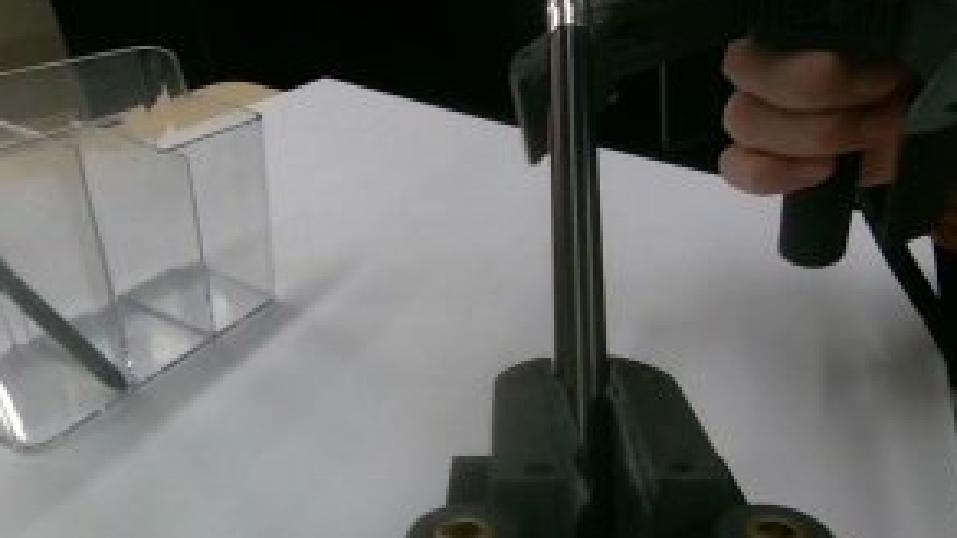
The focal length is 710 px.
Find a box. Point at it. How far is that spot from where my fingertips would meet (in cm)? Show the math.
Where the fingertips would meet: at (572, 421), depth ≈ 11.4 cm
Box: at (54, 214), depth ≈ 21.4 cm
Forward = object depth − fingertip depth = 21.4 − 11.4 = 10.0 cm
Right of the fingertips ≈ -14.9 cm
Down from the fingertips ≈ -5.6 cm
Straight-line distance = √(forward² + right² + down²) = √(10.0² + (-14.9)² + (-5.6)²) = 18.8 cm
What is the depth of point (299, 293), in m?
0.339
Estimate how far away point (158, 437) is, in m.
0.253
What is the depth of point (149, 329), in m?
0.265
